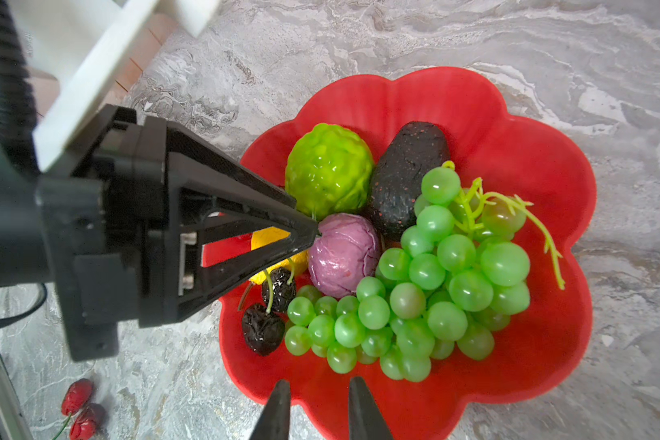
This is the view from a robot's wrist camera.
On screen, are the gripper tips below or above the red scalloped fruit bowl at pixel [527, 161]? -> Below
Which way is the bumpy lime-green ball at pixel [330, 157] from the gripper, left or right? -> right
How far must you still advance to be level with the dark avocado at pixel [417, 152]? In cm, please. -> 12.5
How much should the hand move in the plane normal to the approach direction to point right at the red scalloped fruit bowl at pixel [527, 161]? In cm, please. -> right: 13.4, up: 5.1
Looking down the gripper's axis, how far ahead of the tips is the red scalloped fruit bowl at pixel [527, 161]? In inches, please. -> 4.2
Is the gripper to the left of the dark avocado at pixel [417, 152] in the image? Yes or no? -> Yes
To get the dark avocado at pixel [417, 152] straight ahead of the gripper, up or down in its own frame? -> up
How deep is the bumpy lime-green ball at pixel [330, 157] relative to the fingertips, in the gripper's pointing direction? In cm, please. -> 12.7
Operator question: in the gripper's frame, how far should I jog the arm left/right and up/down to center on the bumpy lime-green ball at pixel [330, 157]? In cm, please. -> right: 1.2, up: 4.9
